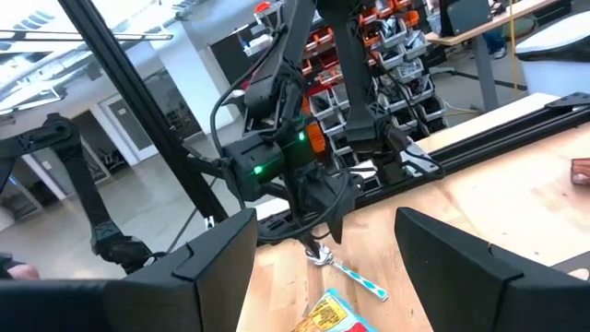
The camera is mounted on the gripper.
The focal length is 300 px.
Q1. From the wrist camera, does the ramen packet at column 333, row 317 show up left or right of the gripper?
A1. Right for the ramen packet at column 333, row 317.

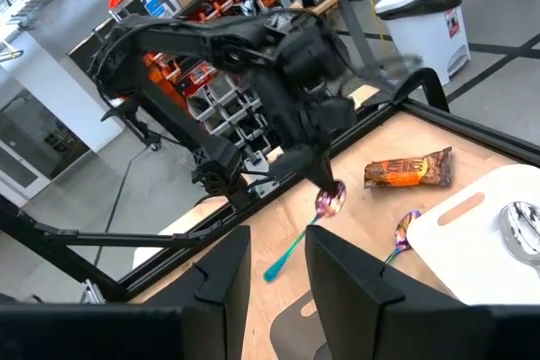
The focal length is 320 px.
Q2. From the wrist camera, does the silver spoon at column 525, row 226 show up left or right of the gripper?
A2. Right for the silver spoon at column 525, row 226.

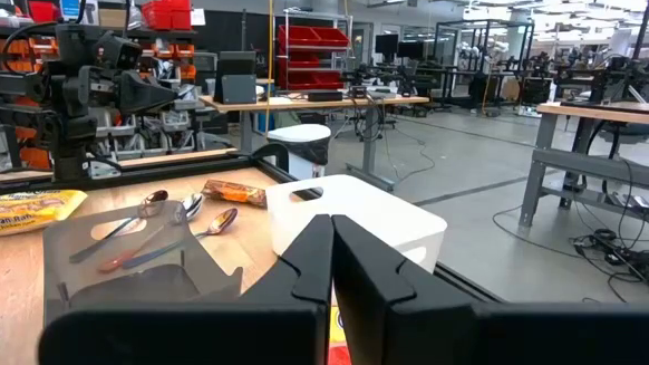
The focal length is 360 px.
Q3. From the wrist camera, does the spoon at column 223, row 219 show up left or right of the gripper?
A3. Left for the spoon at column 223, row 219.

